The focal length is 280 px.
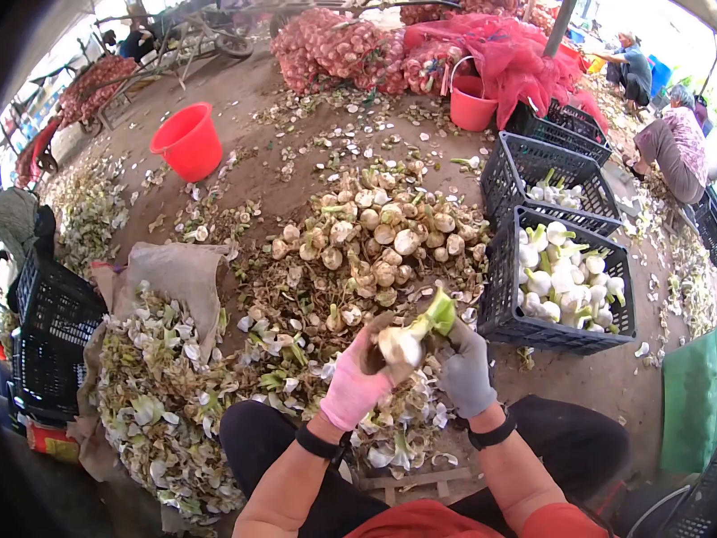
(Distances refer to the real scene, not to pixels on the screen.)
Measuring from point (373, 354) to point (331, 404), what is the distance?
91 millimetres

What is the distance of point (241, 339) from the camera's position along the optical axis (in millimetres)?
754

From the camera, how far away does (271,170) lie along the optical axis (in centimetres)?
100.8

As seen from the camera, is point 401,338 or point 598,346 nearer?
point 401,338

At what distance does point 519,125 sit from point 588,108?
497 mm

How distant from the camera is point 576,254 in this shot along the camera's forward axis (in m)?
0.604

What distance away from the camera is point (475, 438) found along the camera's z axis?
0.278 m

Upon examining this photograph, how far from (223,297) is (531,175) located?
1176 mm

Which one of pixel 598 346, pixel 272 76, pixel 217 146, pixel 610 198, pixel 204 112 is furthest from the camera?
pixel 272 76

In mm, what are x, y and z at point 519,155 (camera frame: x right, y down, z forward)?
(569, -410, 804)

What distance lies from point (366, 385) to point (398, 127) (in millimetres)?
1099

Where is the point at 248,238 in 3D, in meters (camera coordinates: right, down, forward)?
(-0.382, -0.102, 0.894)

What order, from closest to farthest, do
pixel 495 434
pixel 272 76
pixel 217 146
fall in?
pixel 495 434, pixel 217 146, pixel 272 76

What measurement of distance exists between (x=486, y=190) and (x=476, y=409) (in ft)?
2.718

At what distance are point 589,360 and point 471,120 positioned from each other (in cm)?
105.8

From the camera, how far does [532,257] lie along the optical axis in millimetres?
554

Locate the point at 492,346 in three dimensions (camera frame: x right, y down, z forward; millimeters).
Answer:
(378, 225, 701)

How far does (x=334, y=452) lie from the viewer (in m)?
0.276

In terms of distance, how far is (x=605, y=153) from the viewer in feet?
2.593

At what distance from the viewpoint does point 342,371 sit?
30.0 cm

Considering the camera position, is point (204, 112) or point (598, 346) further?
point (204, 112)

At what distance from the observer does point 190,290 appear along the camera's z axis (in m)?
0.746

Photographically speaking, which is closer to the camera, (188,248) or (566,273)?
(566,273)
